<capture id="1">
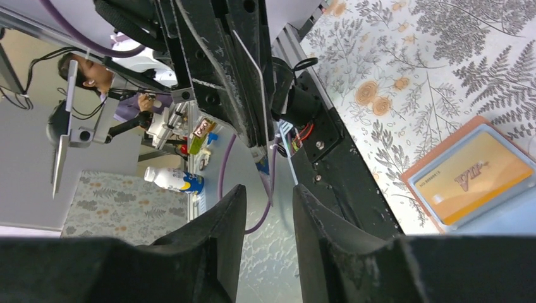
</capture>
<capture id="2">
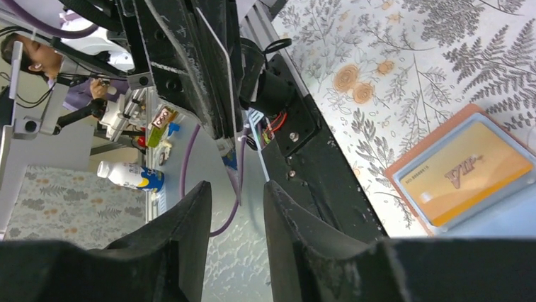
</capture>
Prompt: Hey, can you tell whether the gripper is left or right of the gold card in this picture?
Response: left

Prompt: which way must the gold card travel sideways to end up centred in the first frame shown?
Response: left

